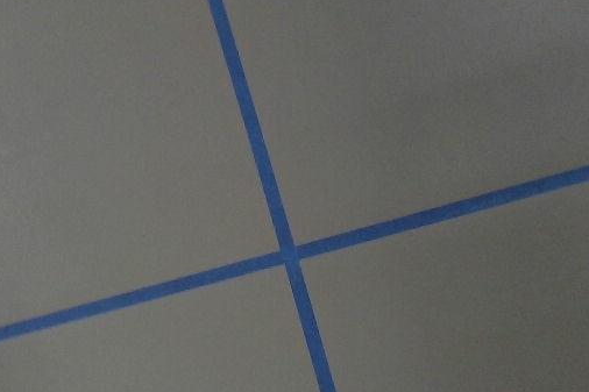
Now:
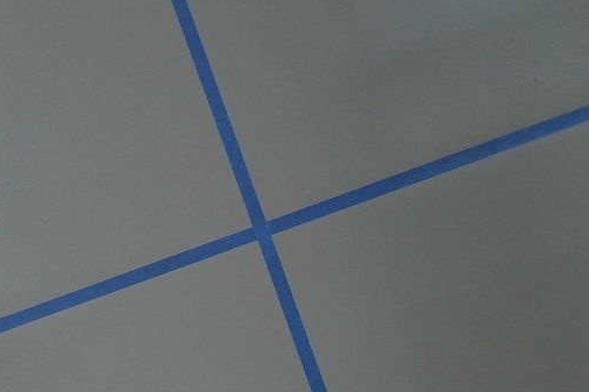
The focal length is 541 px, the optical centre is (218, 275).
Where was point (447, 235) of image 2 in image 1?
[481, 273]
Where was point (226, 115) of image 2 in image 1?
[261, 135]
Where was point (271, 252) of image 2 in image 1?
[298, 277]
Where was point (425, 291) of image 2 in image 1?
[454, 329]
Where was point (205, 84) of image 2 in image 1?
[242, 102]
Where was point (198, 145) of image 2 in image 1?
[230, 164]
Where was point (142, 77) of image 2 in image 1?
[179, 91]
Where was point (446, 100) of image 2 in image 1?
[488, 135]
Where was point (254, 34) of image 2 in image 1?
[295, 55]
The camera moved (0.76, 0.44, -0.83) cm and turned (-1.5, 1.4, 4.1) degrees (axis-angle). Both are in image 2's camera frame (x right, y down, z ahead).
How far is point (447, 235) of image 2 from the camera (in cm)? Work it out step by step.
Same point in image 1: (481, 273)
Lens distortion: small
Without the rotation = (481, 273) rotated by (1.5, -1.4, -4.1) degrees = (464, 241)
Disparity in x = 464 - 447 = 17 px
Pixels from centre = 464 - 218 = 246 px
Depth = (focal length · move right - pixels from centre · move ahead) / disparity = (541 · 0.76 - 246 · (-0.83)) / 17 = (411.16 - (-204.18)) / 17 = 615.34 / 17 = 36.2 cm
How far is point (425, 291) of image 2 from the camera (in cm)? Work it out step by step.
Same point in image 1: (454, 329)
Lens distortion: small
Without the rotation = (454, 329) rotated by (1.5, -1.4, -4.1) degrees = (441, 298)
Disparity in x = 441 - 425 = 16 px
Pixels from centre = 441 - 218 = 223 px
Depth = (focal length · move right - pixels from centre · move ahead) / disparity = (541 · 0.76 - 223 · (-0.83)) / 16 = (411.16 - (-185.09)) / 16 = 596.25 / 16 = 37.3 cm
